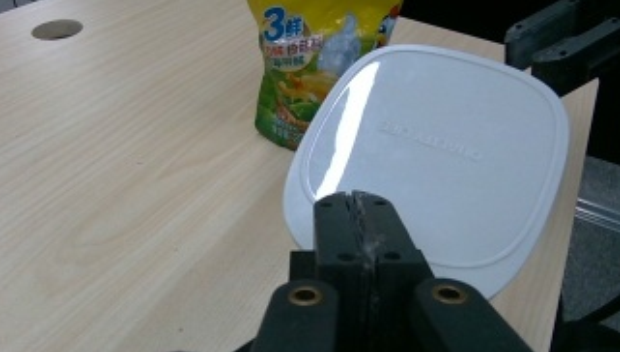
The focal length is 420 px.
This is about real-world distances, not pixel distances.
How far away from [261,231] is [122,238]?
0.08 meters

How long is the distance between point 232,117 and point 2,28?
0.981ft

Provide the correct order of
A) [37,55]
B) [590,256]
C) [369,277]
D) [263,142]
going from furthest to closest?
[590,256]
[37,55]
[263,142]
[369,277]

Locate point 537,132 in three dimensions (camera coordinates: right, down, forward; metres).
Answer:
(0.075, -0.014, 0.137)

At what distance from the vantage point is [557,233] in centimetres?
26.8

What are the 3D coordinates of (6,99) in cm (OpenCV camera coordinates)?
(-25.4, -6.4, 35.6)

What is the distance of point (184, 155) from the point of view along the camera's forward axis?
1.022 ft

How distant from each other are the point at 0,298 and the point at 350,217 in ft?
0.71

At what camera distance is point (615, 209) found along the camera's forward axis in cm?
105.4

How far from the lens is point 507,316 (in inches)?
8.80

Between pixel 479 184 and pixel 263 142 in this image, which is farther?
pixel 263 142

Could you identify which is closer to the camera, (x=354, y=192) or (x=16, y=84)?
(x=354, y=192)

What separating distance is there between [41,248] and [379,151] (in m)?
0.21

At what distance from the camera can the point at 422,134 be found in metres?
0.14

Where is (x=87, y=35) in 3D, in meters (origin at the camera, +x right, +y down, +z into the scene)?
(-0.231, -0.145, 0.446)

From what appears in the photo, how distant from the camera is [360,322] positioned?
0.08 m

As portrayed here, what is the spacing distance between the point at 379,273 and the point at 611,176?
135.3cm

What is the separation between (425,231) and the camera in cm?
11.7

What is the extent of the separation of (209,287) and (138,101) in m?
0.20

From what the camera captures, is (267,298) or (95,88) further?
(95,88)

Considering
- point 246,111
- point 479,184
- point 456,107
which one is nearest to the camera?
point 479,184

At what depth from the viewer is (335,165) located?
0.14 m

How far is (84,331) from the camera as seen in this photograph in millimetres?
210
